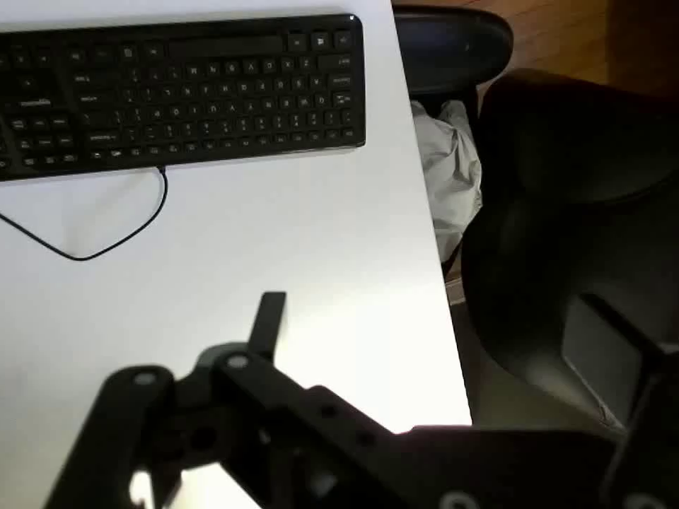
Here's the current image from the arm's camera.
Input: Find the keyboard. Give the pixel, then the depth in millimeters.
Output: (117, 100), 516 millimetres
